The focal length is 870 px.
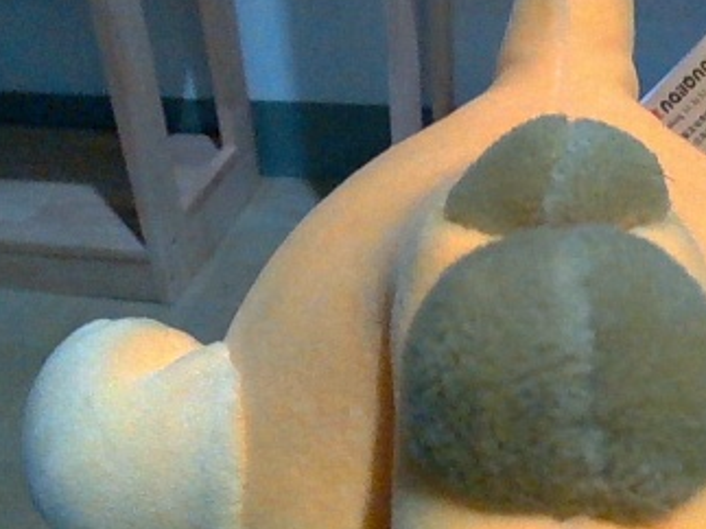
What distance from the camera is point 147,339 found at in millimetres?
161

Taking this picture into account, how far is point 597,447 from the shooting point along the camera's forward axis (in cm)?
6.3

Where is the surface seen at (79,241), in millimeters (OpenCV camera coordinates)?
(-316, -28, 1068)

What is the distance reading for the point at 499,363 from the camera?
65mm

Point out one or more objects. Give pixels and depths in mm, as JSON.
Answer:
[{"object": "plush toy", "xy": [567, 361], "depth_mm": 63}]

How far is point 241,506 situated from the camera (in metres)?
0.129

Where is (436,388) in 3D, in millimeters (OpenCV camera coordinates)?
(6, 10, 67)

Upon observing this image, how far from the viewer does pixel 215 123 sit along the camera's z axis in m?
1.327

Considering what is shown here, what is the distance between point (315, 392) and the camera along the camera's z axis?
126 millimetres

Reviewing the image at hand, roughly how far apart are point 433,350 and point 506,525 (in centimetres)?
1.4

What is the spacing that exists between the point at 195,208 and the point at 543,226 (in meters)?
1.046

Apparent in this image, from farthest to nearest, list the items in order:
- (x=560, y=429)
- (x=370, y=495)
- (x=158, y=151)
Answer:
(x=158, y=151)
(x=370, y=495)
(x=560, y=429)

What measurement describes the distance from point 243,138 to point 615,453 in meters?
1.208

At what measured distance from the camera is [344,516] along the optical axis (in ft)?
0.379

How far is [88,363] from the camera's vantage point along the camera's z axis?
156mm

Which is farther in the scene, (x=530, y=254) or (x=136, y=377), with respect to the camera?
(x=136, y=377)

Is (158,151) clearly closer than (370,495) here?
No
